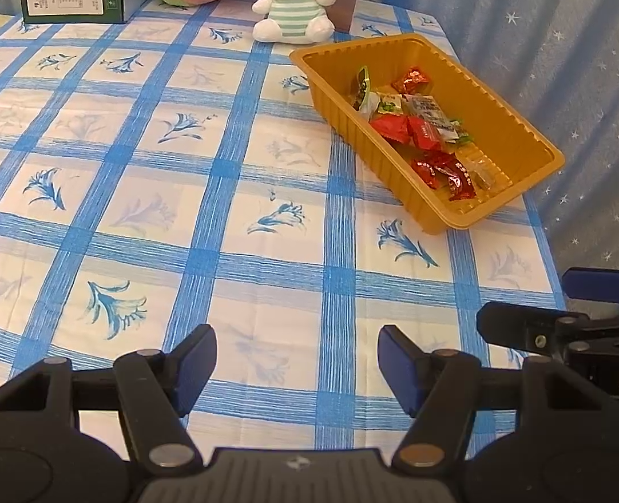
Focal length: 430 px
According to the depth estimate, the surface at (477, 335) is 0.349 m from the camera.
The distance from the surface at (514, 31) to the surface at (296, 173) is 0.641 m.
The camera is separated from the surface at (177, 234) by 0.363 m.
